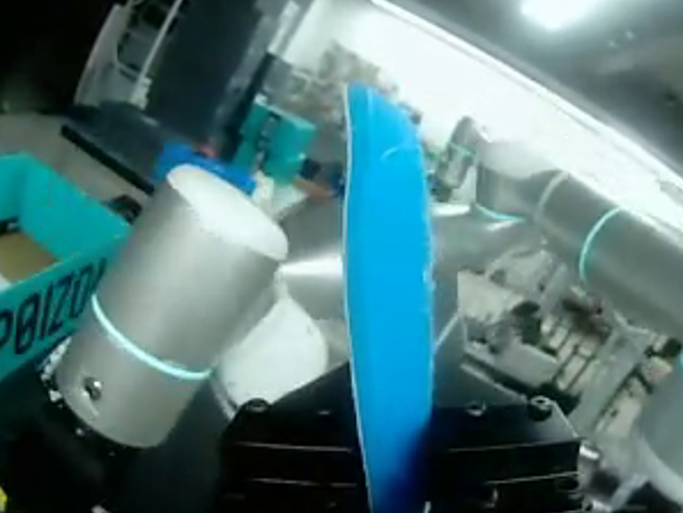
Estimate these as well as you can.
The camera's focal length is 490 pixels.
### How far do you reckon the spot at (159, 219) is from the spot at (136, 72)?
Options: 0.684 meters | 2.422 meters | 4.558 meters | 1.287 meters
4.558 meters

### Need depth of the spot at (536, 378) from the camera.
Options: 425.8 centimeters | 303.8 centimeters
303.8 centimeters

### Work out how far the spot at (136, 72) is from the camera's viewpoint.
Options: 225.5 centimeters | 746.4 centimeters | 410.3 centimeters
410.3 centimeters

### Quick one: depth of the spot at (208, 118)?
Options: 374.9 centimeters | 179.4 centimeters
179.4 centimeters

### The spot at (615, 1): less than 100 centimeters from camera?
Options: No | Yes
No

